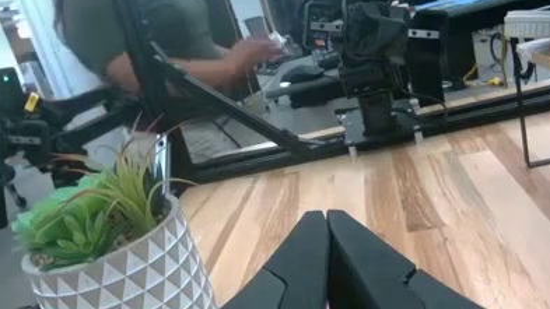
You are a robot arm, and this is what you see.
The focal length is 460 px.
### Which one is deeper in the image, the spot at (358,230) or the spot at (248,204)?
the spot at (248,204)

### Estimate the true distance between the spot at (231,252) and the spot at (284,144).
27.7 cm

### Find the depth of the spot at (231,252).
54.7 cm

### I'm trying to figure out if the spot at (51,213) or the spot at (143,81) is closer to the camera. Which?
the spot at (51,213)

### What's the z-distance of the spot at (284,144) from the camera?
77.9 cm

